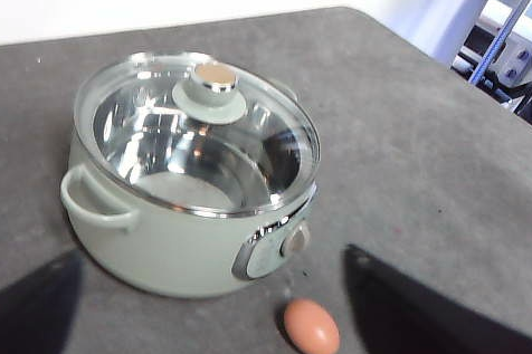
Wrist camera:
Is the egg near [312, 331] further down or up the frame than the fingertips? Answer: In the frame, the egg near [312, 331] appears further down.
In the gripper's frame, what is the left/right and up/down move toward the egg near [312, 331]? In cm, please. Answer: Go 9.0 cm to the right and 23.4 cm down.
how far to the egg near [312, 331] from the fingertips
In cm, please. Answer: Something like 36.4 cm.
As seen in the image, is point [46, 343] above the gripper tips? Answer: No.
